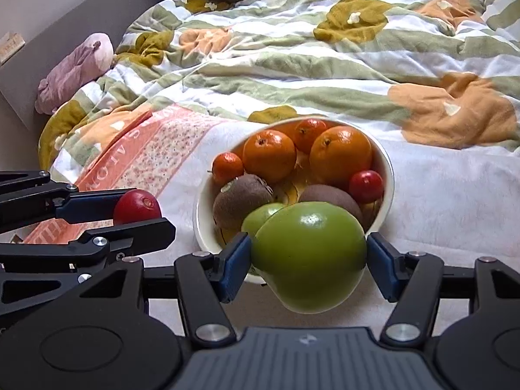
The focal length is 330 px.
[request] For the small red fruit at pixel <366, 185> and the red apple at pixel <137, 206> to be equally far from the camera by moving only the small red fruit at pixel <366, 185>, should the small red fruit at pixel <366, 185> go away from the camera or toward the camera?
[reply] Toward the camera
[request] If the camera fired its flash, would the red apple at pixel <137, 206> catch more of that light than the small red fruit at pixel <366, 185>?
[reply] Yes
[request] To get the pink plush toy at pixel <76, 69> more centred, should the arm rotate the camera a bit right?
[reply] No
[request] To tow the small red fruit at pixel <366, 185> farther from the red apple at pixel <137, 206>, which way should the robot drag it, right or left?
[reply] Right
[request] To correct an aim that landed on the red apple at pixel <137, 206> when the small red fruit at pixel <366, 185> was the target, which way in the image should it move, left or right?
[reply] Right
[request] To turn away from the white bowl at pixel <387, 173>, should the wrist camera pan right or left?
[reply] Left
